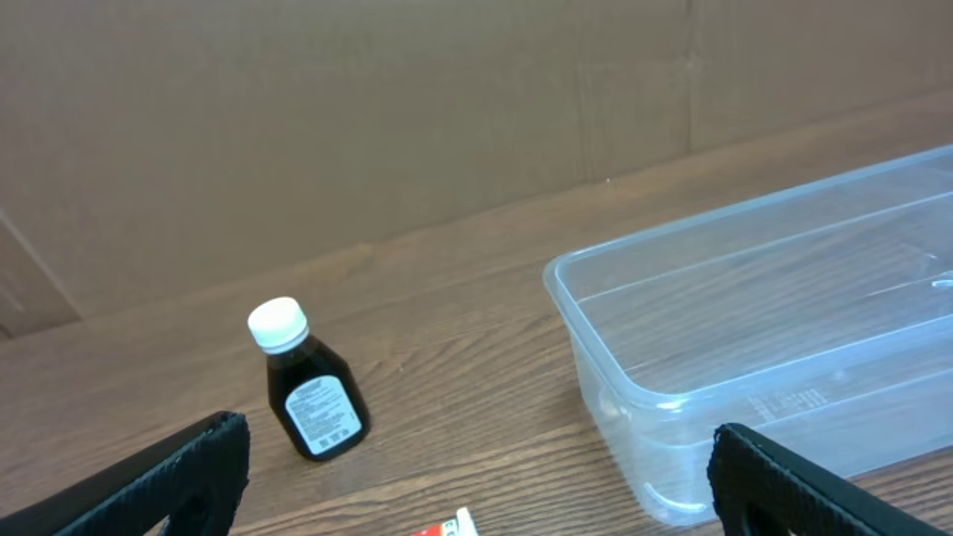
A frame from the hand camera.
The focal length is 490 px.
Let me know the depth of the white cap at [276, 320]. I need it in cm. I'd say 27.6 cm.
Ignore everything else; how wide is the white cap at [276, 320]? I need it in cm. It's about 3.0 cm across.
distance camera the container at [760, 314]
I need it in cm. Approximately 34.9 cm.
